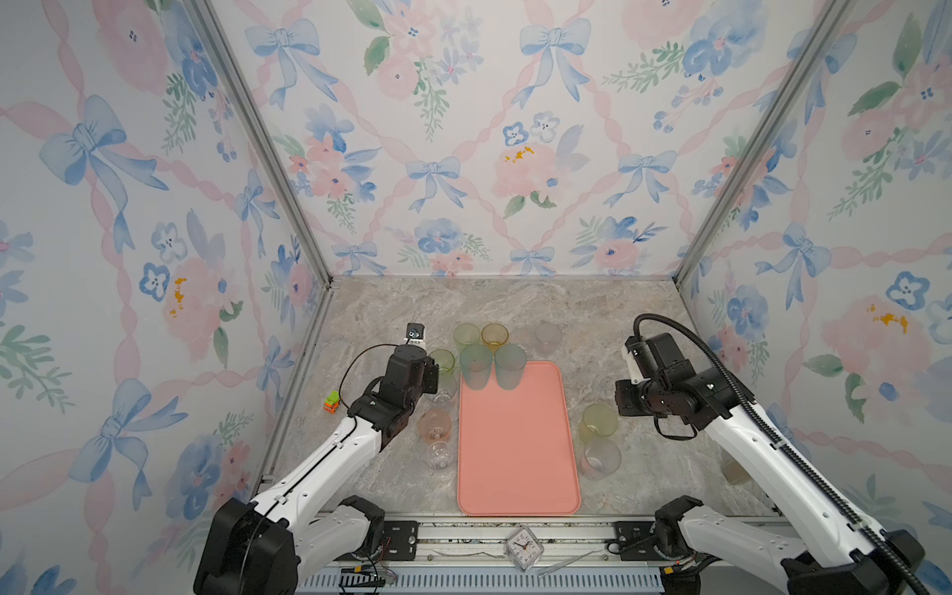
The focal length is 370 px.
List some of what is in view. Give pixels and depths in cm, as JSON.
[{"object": "clear pinkish cup", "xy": [601, 458], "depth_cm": 86.1}, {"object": "yellow green cup", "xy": [593, 424], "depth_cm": 91.1}, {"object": "bright green glass", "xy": [445, 357], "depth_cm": 96.5}, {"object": "pink rectangular tray", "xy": [516, 457], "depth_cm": 85.8}, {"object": "clear textured cup", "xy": [550, 333], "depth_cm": 100.9}, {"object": "pink tinted glass", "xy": [435, 427], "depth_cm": 90.7}]
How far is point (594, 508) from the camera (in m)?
0.80
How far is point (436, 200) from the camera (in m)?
1.07
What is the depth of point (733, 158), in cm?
96.9
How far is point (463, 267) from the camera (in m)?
1.26
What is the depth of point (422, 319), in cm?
113.9
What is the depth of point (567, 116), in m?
0.89
